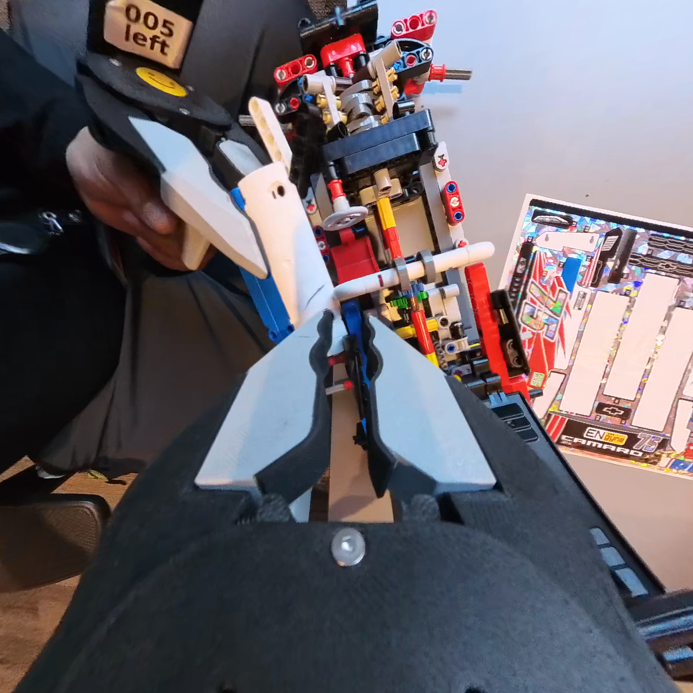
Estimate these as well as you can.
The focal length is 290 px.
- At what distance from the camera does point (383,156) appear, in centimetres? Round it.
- 14 cm.
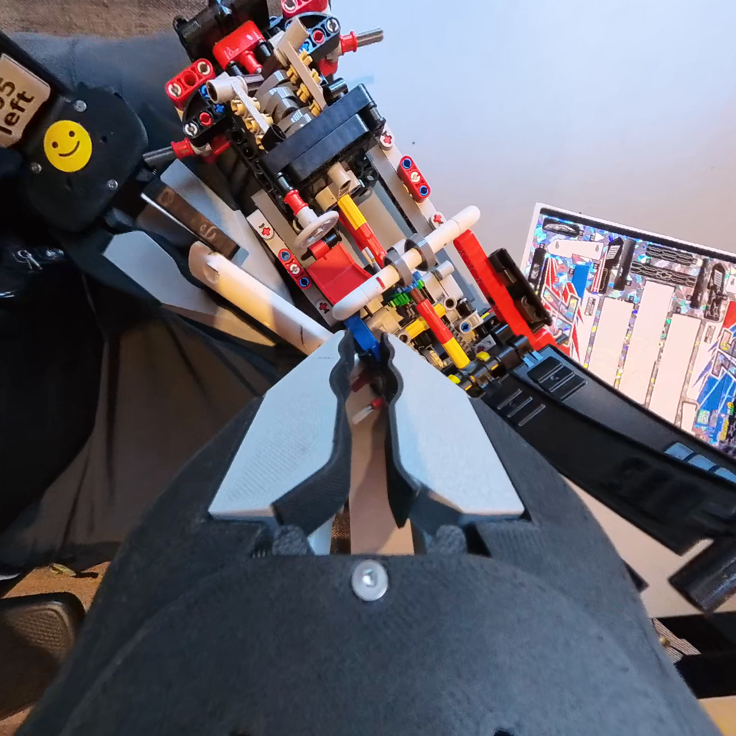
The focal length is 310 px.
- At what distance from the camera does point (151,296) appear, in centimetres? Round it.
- 17 cm.
